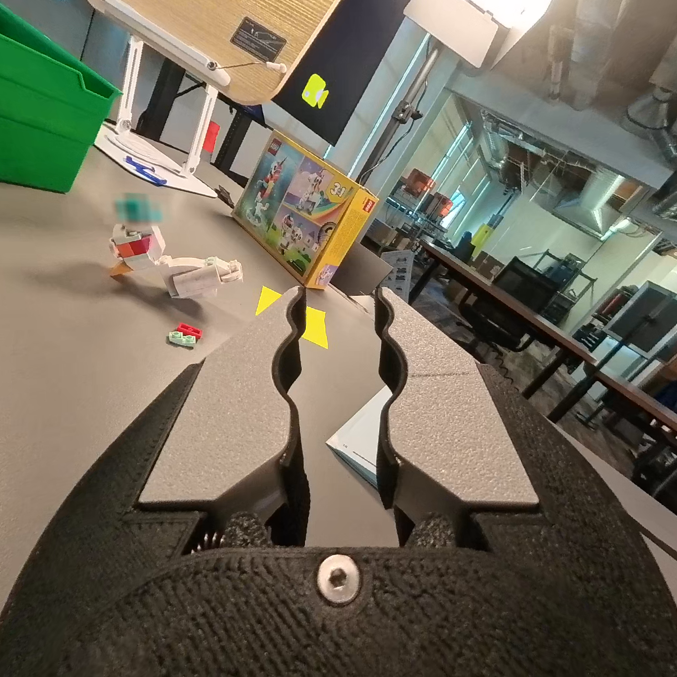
<question>depth check: the spot at (x=31, y=16) vs the spot at (x=214, y=260), which is farther
A) the spot at (x=31, y=16)
B) the spot at (x=214, y=260)</question>
<answer>A</answer>
<question>What is the distance between the camera and the spot at (x=310, y=583)?
A) 0.05 m
B) 0.03 m</question>
<answer>A</answer>
<question>What depth does the camera see the spot at (x=609, y=415) at?
A) 7.05 m
B) 10.67 m
C) 4.65 m</question>
<answer>C</answer>
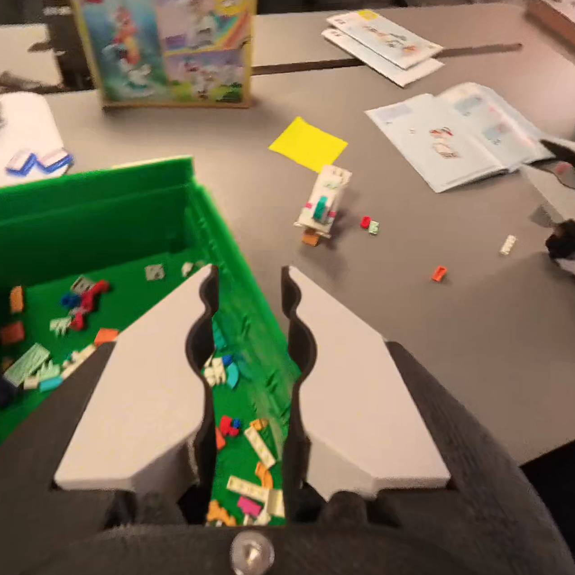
<question>depth check: the spot at (x=299, y=55) vs the spot at (x=218, y=250), which is farther
A) the spot at (x=218, y=250)
B) the spot at (x=299, y=55)</question>
<answer>B</answer>
<question>What is the distance between the camera and the spot at (x=211, y=512)?
A) 0.17 m
B) 0.24 m</question>
<answer>B</answer>
<question>What depth does the camera see the spot at (x=489, y=535) at?
A) 0.06 m
B) 0.11 m</question>
<answer>A</answer>
